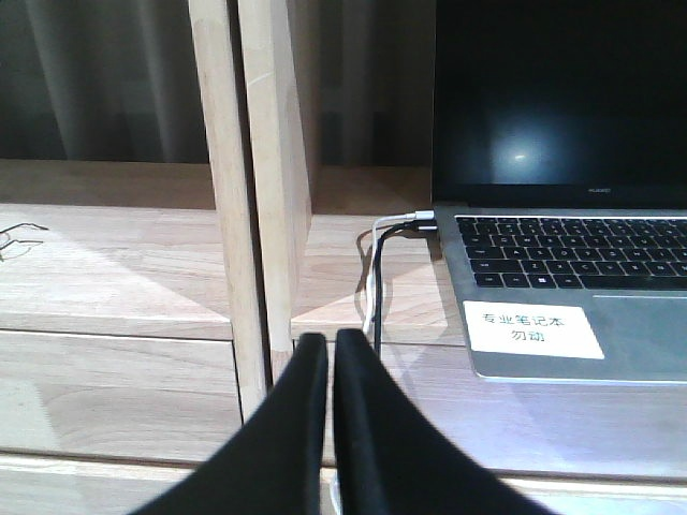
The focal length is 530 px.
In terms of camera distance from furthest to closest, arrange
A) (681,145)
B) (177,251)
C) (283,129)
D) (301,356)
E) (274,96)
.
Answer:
(681,145) > (177,251) > (283,129) > (274,96) > (301,356)

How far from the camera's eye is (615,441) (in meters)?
0.409

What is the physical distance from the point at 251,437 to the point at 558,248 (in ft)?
1.339

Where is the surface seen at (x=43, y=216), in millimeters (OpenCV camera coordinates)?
(-285, -19, 527)

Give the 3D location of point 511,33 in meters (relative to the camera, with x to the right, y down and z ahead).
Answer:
(0.163, -0.183, 0.482)

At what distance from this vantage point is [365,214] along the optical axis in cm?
52.3

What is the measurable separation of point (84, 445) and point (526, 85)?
506 mm

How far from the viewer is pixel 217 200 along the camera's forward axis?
1.082 feet

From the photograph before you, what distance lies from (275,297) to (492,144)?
0.263m

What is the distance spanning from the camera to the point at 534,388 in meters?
0.389

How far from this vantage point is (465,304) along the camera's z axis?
14.66 inches

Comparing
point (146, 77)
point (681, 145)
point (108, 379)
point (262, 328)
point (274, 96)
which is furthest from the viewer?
point (146, 77)

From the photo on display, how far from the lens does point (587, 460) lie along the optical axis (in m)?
0.422

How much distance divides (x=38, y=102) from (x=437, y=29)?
557 millimetres

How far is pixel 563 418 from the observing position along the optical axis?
1.317 feet

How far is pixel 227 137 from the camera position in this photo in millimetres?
310

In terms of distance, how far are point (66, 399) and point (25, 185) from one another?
0.283 meters

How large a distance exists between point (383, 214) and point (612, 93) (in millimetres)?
235

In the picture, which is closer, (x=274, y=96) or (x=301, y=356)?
(x=301, y=356)

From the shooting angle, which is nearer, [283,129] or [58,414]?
[283,129]

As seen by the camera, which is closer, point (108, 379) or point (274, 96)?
point (274, 96)

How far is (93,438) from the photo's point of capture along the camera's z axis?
452mm

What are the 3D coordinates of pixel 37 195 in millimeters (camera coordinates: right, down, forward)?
(-315, -43, 571)
